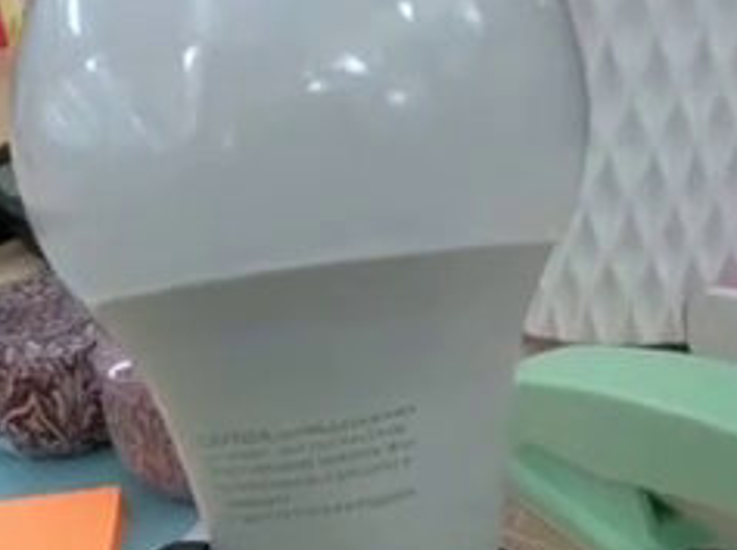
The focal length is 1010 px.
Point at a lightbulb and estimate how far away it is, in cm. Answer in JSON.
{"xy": [303, 100], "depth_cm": 7.4}
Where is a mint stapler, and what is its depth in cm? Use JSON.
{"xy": [682, 452], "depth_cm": 20.1}
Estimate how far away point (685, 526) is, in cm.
21.5
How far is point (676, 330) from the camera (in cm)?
31.0
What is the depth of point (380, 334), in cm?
8.2
